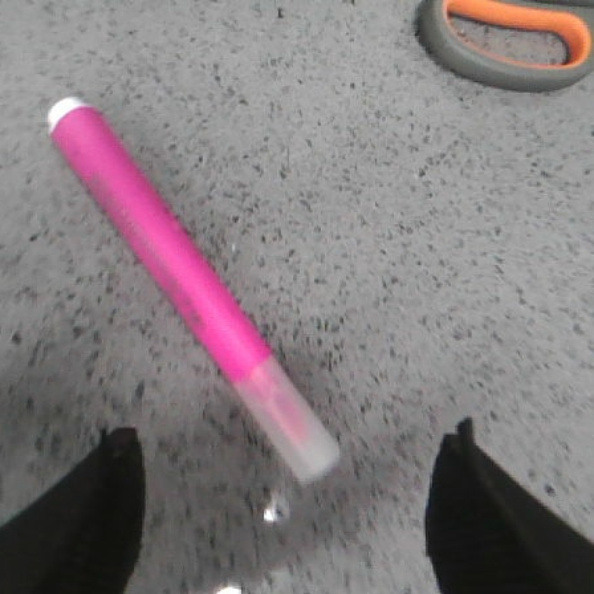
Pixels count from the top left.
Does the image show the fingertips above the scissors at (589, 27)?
No.
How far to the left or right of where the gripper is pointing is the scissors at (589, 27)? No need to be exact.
Around 4 in to the right.
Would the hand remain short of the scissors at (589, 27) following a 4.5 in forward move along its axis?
Yes.
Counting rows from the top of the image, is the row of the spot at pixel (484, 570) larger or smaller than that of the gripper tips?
The row number is larger for the spot at pixel (484, 570).
